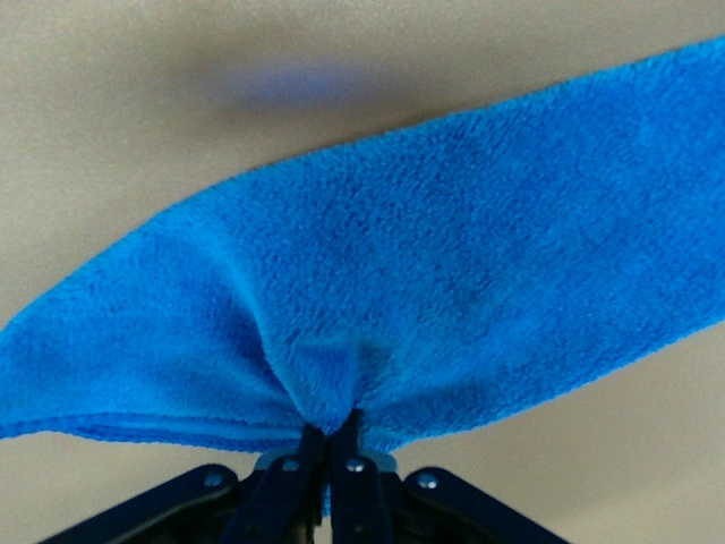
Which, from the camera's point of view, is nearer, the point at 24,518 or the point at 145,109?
the point at 145,109

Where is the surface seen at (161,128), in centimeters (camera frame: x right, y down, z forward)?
(-5.1, -3.7, 11.0)

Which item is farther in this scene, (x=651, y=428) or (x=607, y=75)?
(x=651, y=428)

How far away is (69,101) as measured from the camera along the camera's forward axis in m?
0.105

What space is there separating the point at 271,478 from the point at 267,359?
3.3 centimetres

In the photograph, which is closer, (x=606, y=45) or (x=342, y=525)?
(x=342, y=525)

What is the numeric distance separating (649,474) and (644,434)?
0.027 meters

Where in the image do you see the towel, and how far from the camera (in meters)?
(453, 260), 0.127 meters

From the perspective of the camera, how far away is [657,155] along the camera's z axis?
120mm

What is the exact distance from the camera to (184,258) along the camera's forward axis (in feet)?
0.396

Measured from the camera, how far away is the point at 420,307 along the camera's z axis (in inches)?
5.19

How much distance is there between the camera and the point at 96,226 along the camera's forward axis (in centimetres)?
12.0

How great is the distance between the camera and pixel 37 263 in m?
0.124

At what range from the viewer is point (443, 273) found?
12.8 cm

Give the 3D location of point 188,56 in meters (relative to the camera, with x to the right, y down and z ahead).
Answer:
(-0.042, -0.052, 0.103)

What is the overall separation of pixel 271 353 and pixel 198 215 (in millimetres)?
44

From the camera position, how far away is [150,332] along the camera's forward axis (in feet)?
0.418

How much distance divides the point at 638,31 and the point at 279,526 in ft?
0.464
